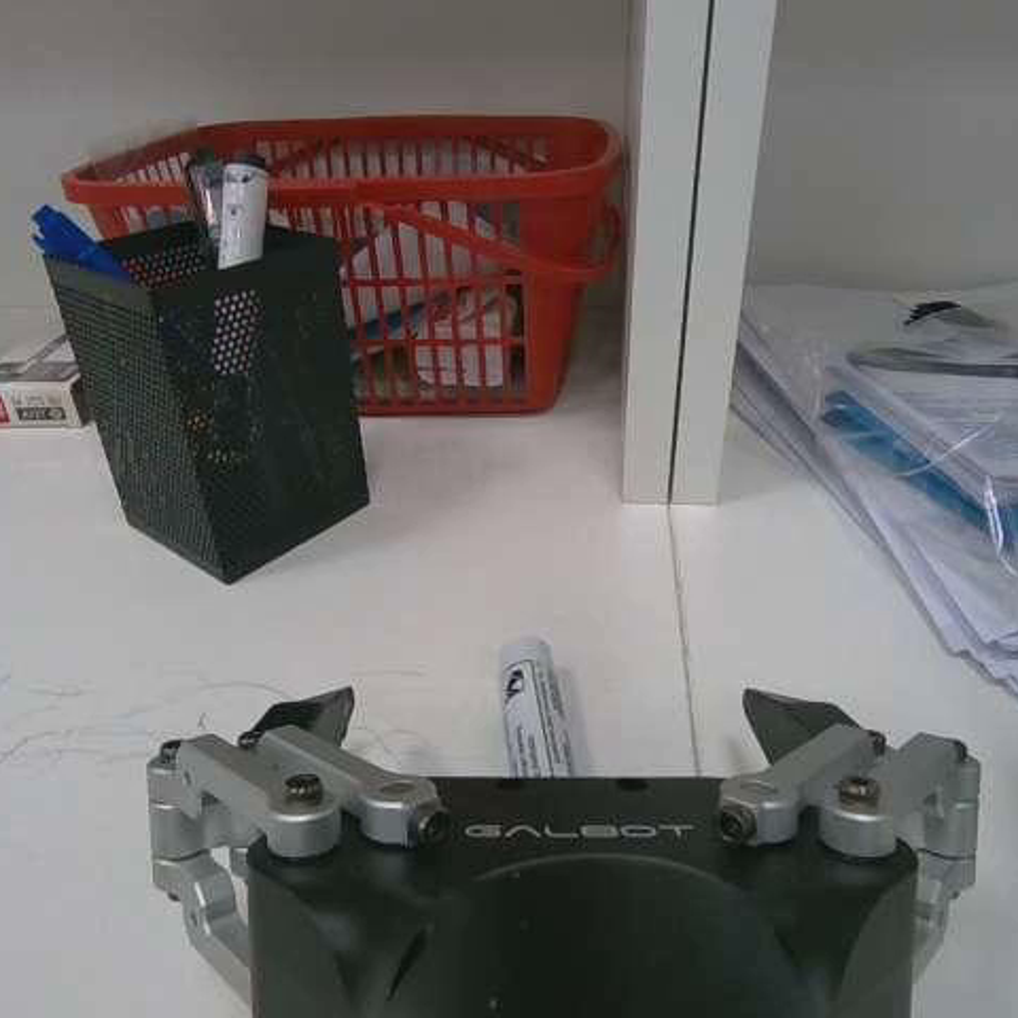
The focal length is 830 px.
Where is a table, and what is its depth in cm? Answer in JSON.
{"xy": [98, 679], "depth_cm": 26.3}
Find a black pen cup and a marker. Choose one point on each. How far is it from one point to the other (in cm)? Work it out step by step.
Black pen cup: pixel (234, 406), depth: about 28.3 cm
Marker: pixel (531, 720), depth: about 22.3 cm
Offset across the image: about 13.6 cm
Depth offset = 28.3 - 22.3 = 6.0 cm
Total distance = sqrt(offset across the image^2 + depth offset^2) = sqrt(13.6^2 + 6.0^2) = 14.9 cm
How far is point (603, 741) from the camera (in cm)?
23.7
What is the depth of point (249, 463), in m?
0.29
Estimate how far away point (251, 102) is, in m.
0.49
